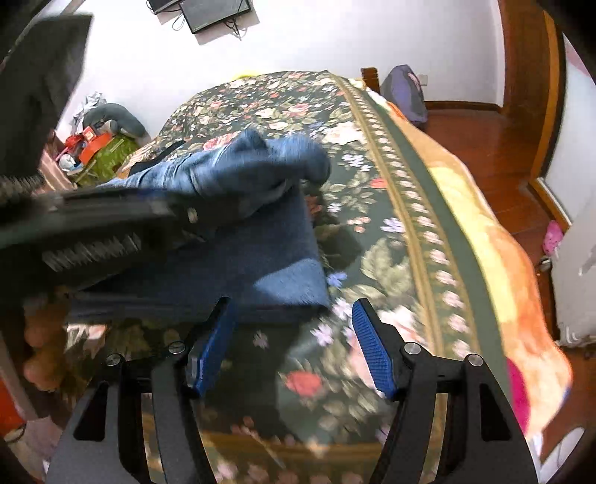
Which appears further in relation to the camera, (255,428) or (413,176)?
(413,176)

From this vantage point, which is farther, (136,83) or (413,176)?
(136,83)

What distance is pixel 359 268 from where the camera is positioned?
0.552 feet

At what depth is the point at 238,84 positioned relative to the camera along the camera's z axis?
25.46 inches

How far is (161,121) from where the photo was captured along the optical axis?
54.04 inches

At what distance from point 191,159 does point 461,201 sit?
0.846 feet

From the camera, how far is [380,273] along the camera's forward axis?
161 mm

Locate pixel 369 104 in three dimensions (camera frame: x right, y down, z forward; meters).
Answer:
(0.140, -0.261, 0.343)

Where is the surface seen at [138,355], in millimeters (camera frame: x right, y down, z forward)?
(-103, 72, 116)

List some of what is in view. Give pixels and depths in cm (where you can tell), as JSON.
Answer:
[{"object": "pants", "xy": [253, 242], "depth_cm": 16.3}, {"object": "wooden floor", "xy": [484, 149]}, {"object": "backpack", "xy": [406, 93], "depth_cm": 105.5}, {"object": "bedspread", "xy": [373, 209], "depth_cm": 20.4}]

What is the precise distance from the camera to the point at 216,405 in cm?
10.7

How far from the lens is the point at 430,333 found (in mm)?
127

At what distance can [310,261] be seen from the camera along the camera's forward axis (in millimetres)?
156

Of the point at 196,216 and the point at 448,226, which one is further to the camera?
the point at 448,226

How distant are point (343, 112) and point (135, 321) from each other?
0.40 meters

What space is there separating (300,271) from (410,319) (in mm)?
83

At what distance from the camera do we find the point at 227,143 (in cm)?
35.1

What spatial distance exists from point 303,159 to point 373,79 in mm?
981
